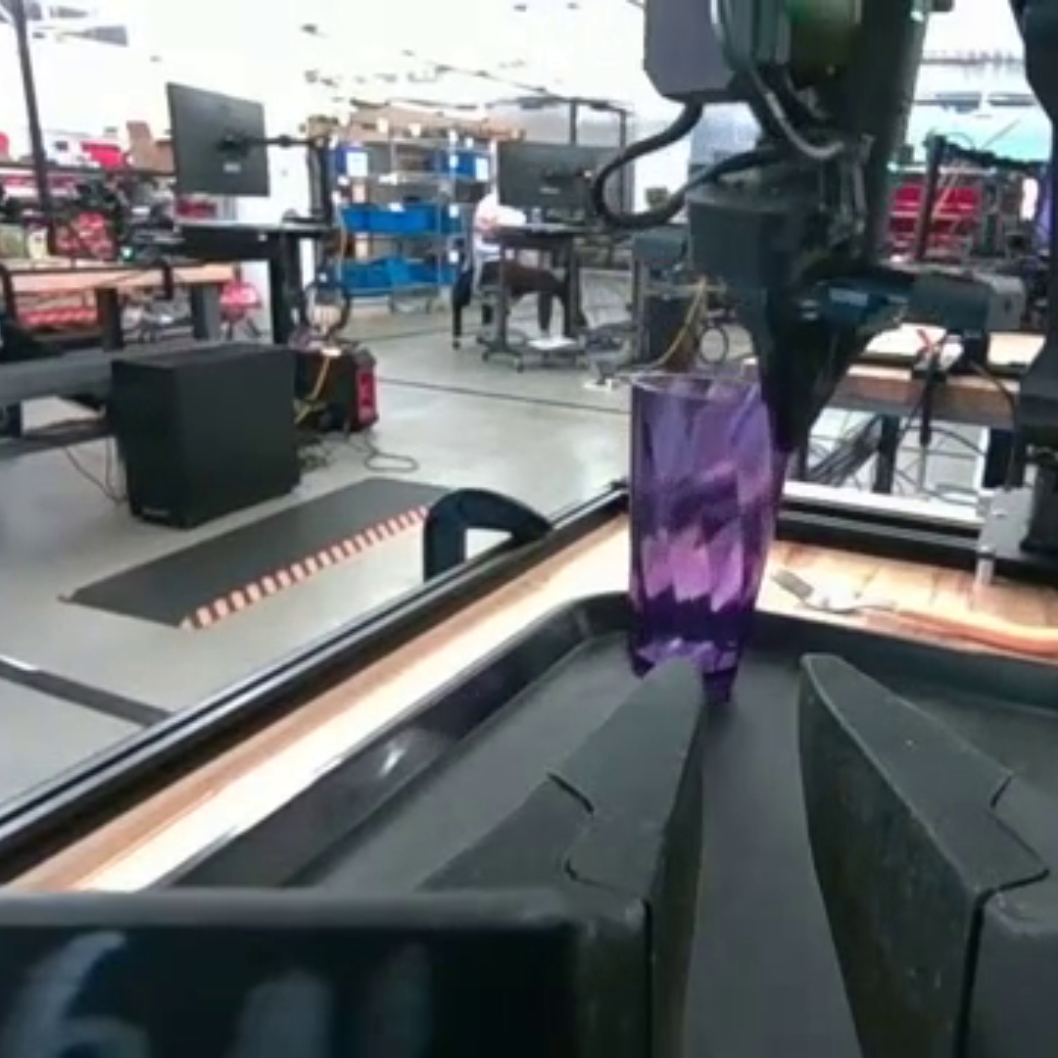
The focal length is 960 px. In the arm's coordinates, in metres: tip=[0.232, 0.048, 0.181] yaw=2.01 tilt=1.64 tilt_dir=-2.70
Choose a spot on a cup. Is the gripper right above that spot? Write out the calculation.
Cup: pixel (703, 553)
Going straight down, the gripper lands: below the picture
Offset right in the picture ≈ 0.007 m
Offset up in the picture ≈ 0.368 m
Picture right, in the arm's axes = (cos(yaw), sin(yaw)) = (cos(2.01), sin(2.01)) = (-0.425, 0.905)
Picture up, in the arm's axes = (-sin(yaw), cos(yaw)) = (-0.905, -0.425)
Move = offset right * picture right + offset up * picture up = 0.007 * (-0.425, 0.905) + 0.368 * (-0.905, -0.425) = (-0.336, -0.150) m
New position = tip + move = (0.232, 0.048) + (-0.336, -0.150) = (-0.104, -0.102) m
Length of the move = sqrt((-0.336)^2 + (-0.150)^2) = 0.368 m
Lined up (within 0.02 m)? 0.368 >= 0.02, so no
